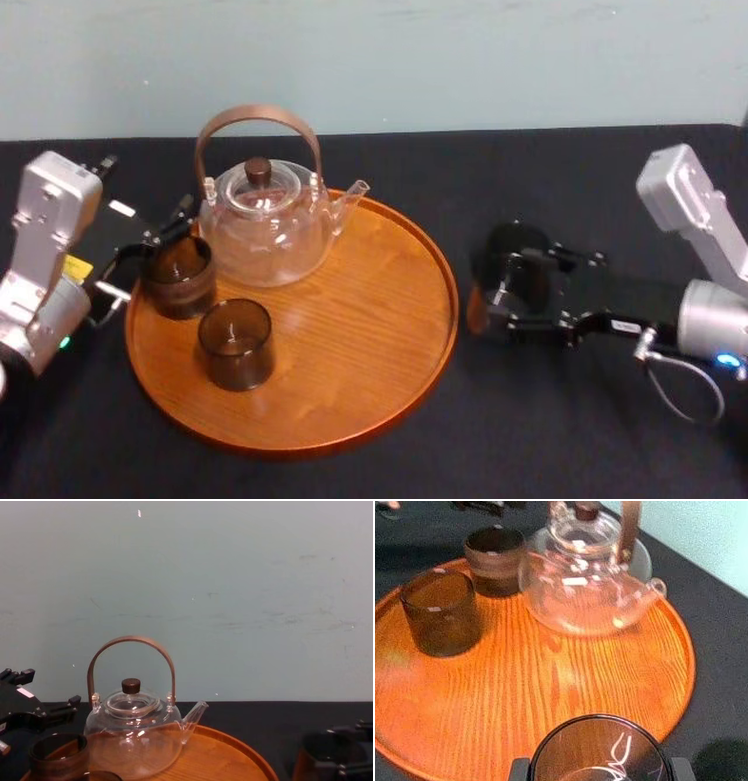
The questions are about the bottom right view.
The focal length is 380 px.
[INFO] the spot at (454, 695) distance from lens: 13 inches.
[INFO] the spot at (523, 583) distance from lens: 16 inches.
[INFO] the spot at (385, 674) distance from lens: 14 inches.
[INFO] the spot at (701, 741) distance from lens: 12 inches.
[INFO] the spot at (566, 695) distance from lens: 13 inches.
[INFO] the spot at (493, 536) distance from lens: 18 inches.
